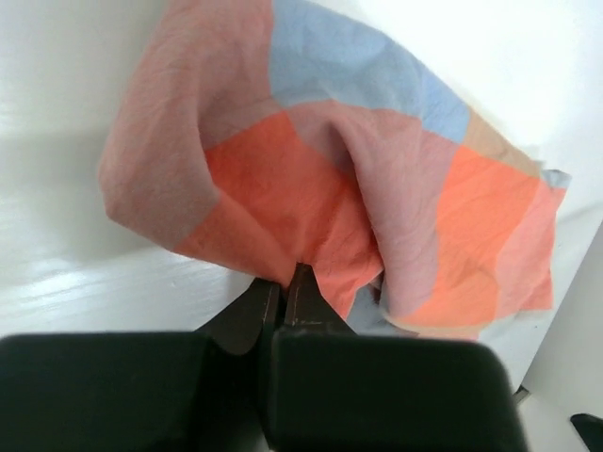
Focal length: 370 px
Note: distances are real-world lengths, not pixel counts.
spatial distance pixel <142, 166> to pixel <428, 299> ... 17 centimetres.
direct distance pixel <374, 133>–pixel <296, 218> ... 4 centimetres.
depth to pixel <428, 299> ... 21 centimetres.
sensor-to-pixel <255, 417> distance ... 7 centimetres.
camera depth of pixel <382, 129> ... 14 centimetres.
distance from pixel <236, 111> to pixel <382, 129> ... 6 centimetres.
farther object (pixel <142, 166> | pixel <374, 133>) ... Pixel <374, 133>.
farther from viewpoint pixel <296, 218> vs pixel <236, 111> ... Pixel <296, 218>.
